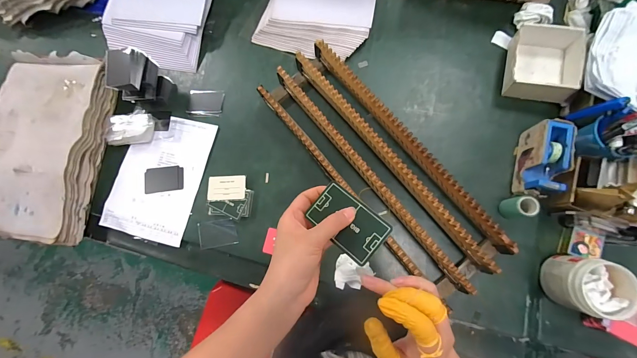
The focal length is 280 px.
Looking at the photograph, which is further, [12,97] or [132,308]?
[132,308]

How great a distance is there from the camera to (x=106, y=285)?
1404mm

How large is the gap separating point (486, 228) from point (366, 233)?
344 mm

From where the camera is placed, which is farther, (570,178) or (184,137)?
(184,137)

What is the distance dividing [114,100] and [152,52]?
0.15 m

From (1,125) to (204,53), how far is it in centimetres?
49.7

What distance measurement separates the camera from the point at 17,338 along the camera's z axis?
1.38 metres

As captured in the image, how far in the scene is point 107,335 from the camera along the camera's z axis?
131.9 centimetres

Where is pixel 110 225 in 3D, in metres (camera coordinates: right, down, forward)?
(-0.481, 0.107, 0.640)

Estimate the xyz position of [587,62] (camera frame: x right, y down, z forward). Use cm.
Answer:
(51.9, -22.5, 53.4)

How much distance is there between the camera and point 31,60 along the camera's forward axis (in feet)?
2.22

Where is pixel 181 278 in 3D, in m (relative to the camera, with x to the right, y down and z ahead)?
(-0.665, 0.482, 1.341)

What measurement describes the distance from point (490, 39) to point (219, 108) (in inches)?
25.56

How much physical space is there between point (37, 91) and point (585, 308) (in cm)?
121.6

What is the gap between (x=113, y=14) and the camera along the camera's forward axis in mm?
721

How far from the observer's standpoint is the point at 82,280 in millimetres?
1413

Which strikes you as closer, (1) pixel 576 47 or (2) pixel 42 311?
(1) pixel 576 47

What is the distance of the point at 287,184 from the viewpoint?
626mm

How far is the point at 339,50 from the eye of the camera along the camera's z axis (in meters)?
0.65

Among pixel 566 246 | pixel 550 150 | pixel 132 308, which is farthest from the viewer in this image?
pixel 132 308

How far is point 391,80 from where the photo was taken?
0.64 metres

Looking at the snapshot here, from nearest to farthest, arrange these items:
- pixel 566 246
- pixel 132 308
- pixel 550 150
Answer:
pixel 550 150 < pixel 566 246 < pixel 132 308

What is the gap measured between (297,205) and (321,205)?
2.9cm
